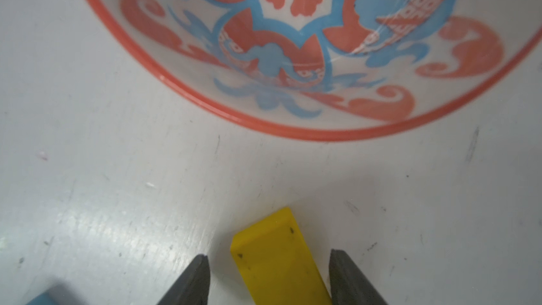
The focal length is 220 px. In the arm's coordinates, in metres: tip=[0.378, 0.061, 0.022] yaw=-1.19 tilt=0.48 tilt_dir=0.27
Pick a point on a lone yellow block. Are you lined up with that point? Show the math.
Lone yellow block: pixel (282, 269)
Going straight down, the gripper lands at: (264, 264)
Gap right in the image ≈ 0.007 m
Gap up in the image ≈ 0.001 m
Image right, in the arm's axes = (cos(yaw), sin(yaw)) = (cos(-1.19), sin(-1.19)) = (0.372, -0.928)
Image up, in the arm's axes = (-sin(yaw), cos(yaw)) = (0.928, 0.372)
Move = gap right · image right + gap up · image up = 0.007 · (0.372, -0.928) + 0.001 · (0.928, 0.372) = (0.004, -0.006) m
Target = tip + move = (0.378, 0.061) + (0.004, -0.006) = (0.382, 0.055) m
Distance to move = √(0.004² + (-0.006)²) = 0.007 m
Lined up (within 0.02 m)? 0.007 < 0.02, so yes
